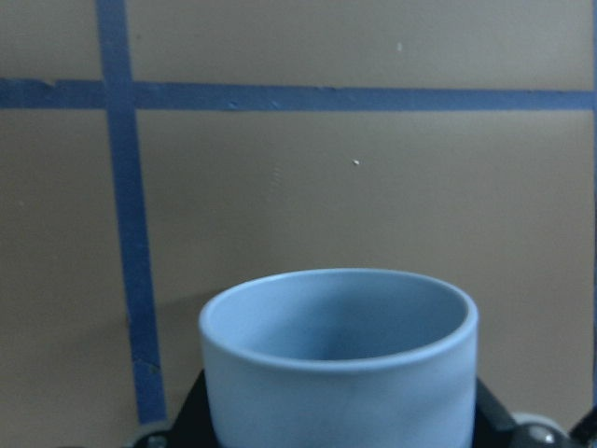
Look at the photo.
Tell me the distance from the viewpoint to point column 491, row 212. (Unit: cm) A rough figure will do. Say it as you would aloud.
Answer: Twenty-one centimetres.
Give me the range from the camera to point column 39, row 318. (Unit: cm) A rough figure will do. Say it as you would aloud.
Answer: Fifteen centimetres.
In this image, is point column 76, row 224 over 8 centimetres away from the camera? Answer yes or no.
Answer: Yes.
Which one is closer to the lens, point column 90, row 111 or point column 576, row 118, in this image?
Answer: Point column 90, row 111.
